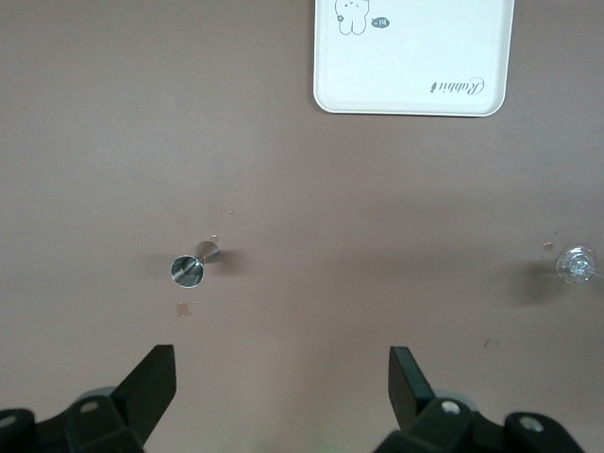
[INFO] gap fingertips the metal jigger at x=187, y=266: 399 mm
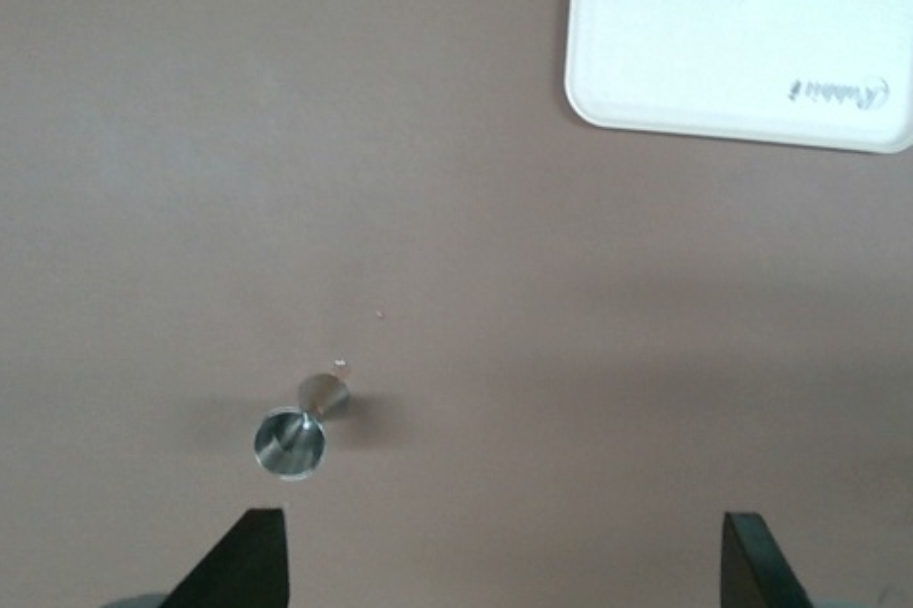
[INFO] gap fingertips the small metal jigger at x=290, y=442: 378 mm
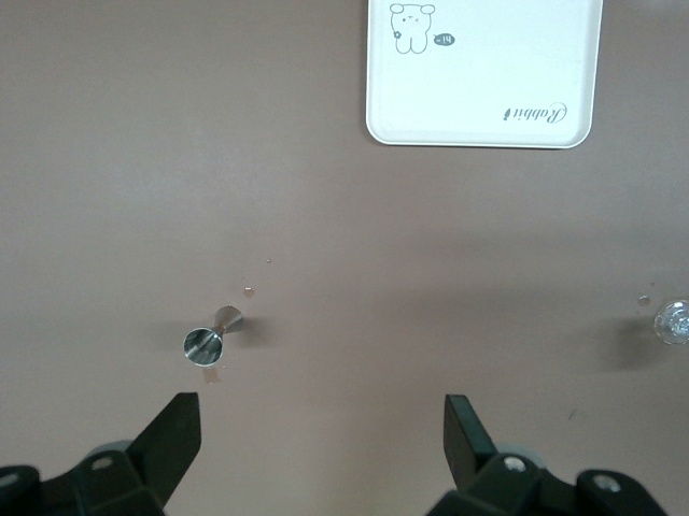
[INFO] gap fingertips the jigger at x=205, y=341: 373 mm
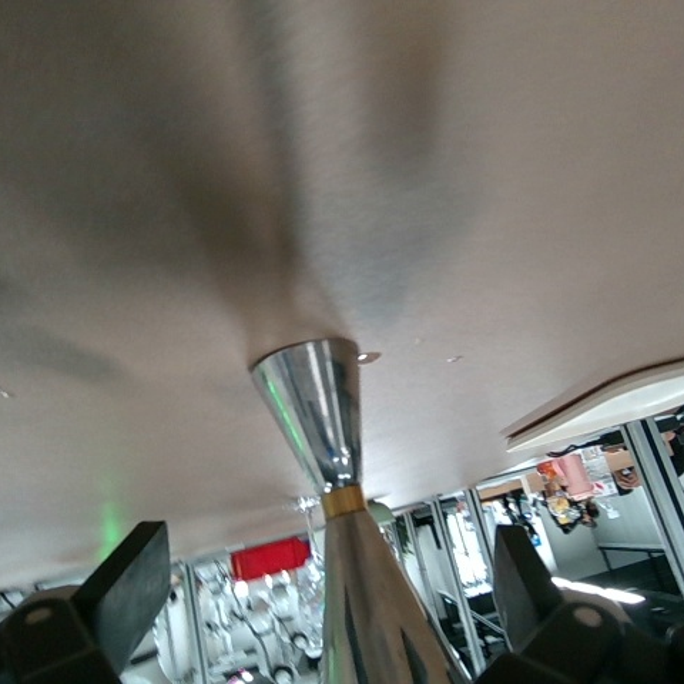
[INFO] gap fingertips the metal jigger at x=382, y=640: 27 mm
